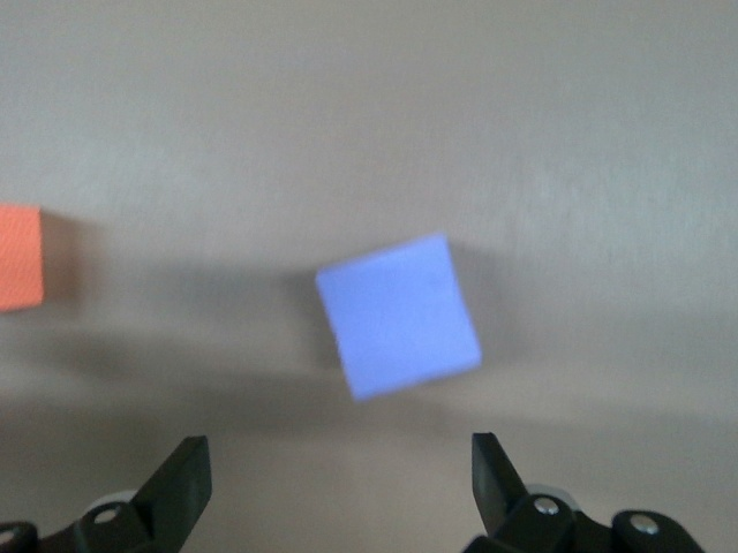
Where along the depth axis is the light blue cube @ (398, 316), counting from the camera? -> 185 millimetres
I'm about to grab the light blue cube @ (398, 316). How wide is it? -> 55 millimetres
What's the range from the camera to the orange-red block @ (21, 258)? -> 238 millimetres
